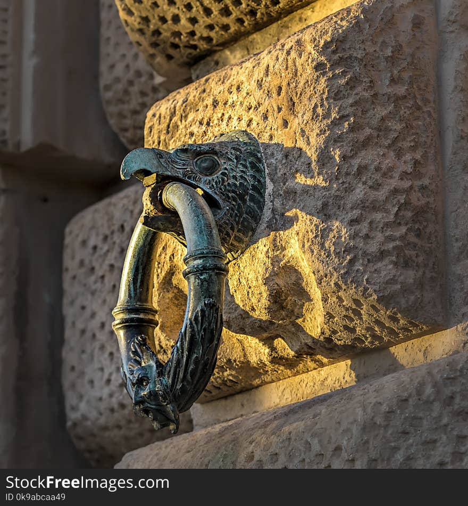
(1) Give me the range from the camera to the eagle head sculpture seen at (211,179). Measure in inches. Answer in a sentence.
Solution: The camera is separated from the eagle head sculpture seen at (211,179) by 89.9 inches.
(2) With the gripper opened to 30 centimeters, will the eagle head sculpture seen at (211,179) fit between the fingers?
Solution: yes
